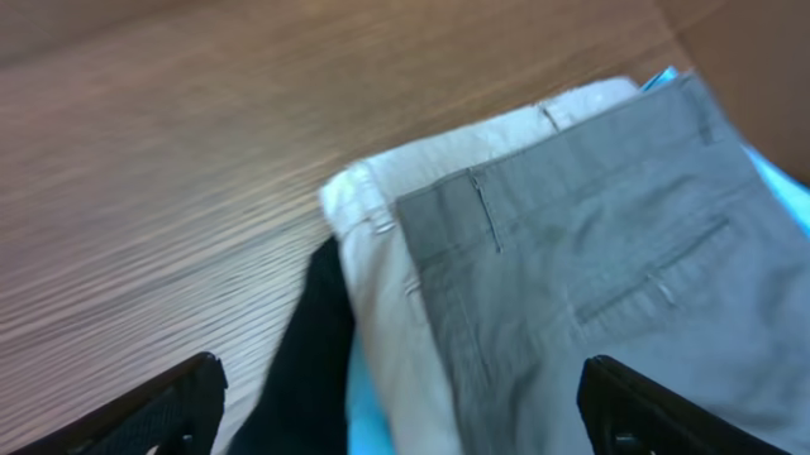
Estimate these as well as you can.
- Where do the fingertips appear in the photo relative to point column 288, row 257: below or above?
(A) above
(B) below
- (B)
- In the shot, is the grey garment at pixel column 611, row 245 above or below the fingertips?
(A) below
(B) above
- (B)
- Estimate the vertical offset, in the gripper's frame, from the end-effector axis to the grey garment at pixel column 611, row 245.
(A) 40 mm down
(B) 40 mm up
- (A)
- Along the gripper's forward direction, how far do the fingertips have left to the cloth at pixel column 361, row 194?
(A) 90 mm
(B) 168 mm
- (B)
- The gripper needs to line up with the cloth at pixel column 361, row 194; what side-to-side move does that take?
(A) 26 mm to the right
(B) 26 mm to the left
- (B)
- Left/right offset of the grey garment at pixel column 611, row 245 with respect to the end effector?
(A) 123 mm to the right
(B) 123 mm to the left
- (A)
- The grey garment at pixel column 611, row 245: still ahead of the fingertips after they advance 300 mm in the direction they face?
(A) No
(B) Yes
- (A)
